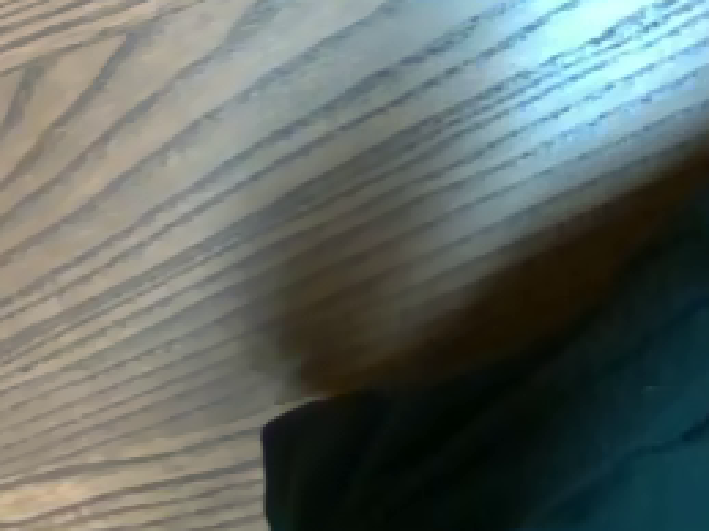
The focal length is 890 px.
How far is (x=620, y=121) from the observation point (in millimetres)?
246

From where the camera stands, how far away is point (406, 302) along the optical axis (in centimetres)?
26.1

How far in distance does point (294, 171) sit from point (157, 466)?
0.10m

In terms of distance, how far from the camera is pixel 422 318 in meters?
0.26

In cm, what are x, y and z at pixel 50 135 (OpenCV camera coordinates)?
(-9.1, -3.9, 26.6)

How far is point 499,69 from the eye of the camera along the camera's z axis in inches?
9.75

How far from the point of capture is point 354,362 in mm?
266

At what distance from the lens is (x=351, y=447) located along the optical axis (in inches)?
9.88

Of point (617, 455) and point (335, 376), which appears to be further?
point (335, 376)

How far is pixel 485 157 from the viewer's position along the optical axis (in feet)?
0.82

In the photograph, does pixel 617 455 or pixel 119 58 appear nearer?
pixel 617 455

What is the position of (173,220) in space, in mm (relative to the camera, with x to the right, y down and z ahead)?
(-54, -13, 266)

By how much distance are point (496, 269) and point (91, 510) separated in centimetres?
15.0

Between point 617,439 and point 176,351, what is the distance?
13.1 centimetres

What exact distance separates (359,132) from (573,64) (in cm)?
6.2

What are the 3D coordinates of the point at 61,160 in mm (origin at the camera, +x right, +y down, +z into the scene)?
(-88, -32, 267)

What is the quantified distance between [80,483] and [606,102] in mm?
198

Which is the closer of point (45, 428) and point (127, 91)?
point (127, 91)

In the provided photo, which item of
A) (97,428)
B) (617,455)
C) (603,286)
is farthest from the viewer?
(97,428)

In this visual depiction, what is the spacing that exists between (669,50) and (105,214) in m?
0.17

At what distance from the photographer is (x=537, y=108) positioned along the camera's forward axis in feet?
0.81

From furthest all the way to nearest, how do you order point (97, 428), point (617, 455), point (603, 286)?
point (97, 428)
point (603, 286)
point (617, 455)

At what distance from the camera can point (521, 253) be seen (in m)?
0.26
